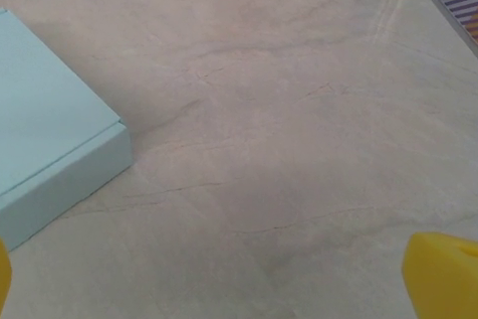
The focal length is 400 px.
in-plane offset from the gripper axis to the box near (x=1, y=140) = Left 109 millimetres and down 37 millimetres
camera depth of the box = 211 millimetres
